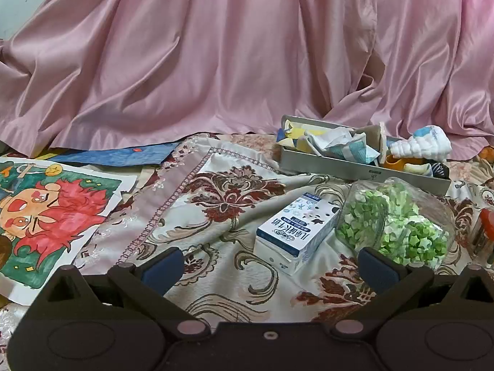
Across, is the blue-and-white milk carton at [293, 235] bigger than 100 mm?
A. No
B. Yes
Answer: A. No
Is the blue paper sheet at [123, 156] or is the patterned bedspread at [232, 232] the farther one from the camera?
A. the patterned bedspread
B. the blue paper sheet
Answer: B. the blue paper sheet
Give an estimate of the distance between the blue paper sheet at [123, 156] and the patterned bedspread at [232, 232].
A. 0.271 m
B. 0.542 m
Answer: A. 0.271 m
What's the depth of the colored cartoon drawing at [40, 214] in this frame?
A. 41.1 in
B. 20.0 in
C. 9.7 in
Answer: C. 9.7 in
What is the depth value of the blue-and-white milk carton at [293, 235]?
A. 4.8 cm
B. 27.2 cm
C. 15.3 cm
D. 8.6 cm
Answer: B. 27.2 cm
